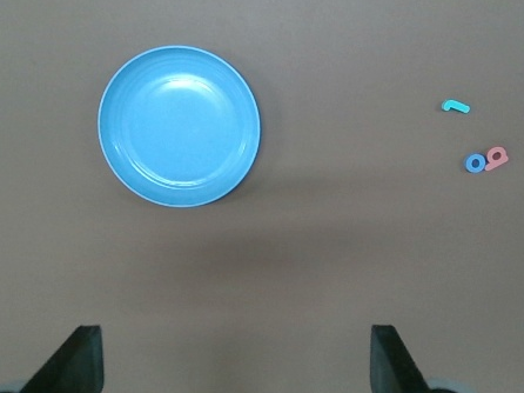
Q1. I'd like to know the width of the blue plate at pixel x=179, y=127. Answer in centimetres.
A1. Around 19.8 cm.

